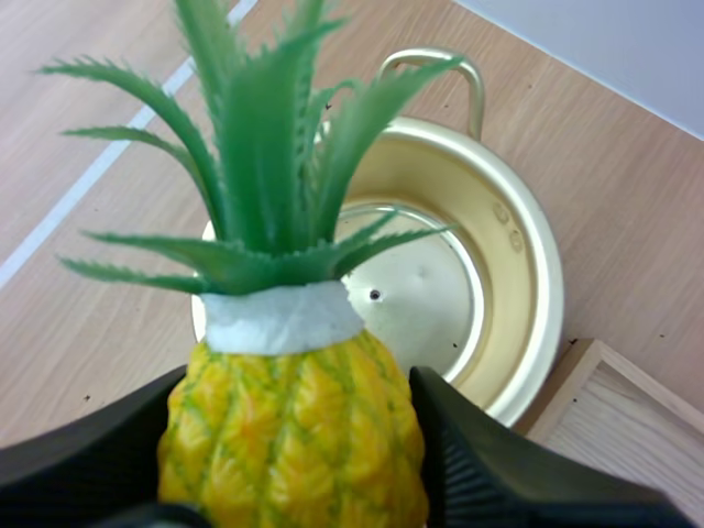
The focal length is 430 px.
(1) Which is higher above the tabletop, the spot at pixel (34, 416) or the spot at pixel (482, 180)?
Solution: spot at pixel (482, 180)
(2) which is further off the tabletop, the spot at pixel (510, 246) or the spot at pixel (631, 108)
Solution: spot at pixel (510, 246)
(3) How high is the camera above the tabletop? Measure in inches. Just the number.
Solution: 10.1
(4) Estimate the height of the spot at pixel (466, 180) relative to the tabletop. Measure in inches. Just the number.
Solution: 2.5
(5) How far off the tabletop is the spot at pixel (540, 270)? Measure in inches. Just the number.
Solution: 2.8
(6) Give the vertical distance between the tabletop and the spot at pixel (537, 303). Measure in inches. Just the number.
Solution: 2.8
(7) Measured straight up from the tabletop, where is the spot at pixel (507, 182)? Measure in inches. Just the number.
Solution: 2.9
